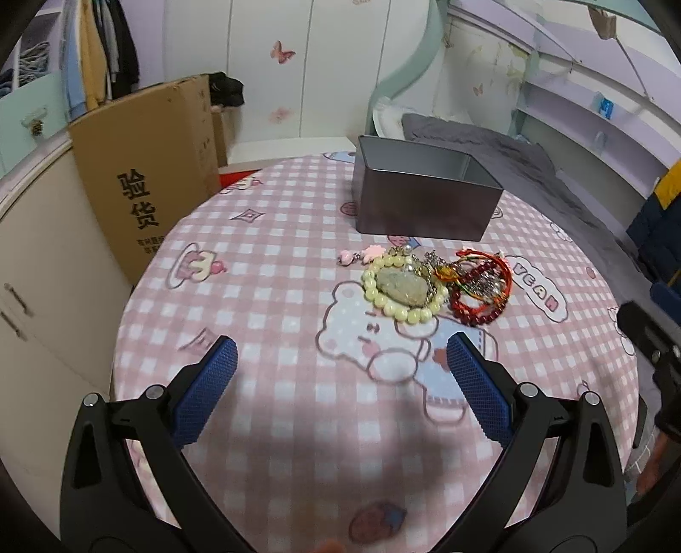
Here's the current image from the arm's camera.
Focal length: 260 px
Which is more close to camera, the spot at (398,86) or the spot at (422,192)?
I'd say the spot at (422,192).
How far off is the spot at (296,242) from whoever took this picture (cm)?
23.0 centimetres.
What's the distance to the spot at (297,383) from the camera position (cm)?
It's about 14.2 centimetres away.
Please determine how far apart the spot at (422,192) and the spot at (384,377) are. Measure in cm.
15.5 centimetres
Would the spot at (555,159) be farther from the viewpoint than the spot at (384,377)? Answer yes or no.
Yes.
